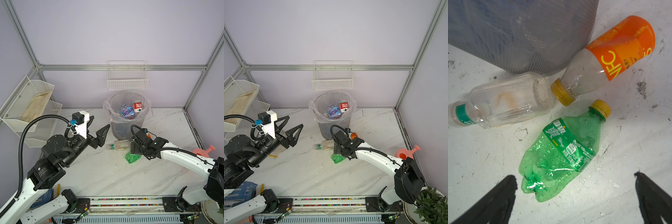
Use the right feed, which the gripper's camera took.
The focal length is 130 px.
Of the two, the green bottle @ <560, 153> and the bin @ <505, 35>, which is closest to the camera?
Between the green bottle @ <560, 153> and the bin @ <505, 35>, the one that comes first in depth is the bin.
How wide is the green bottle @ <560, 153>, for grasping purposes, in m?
The width across the green bottle @ <560, 153> works out to 0.073 m.
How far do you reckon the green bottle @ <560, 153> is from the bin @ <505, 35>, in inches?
Taking depth into account, the green bottle @ <560, 153> and the bin @ <505, 35> are 5.4 in apart.
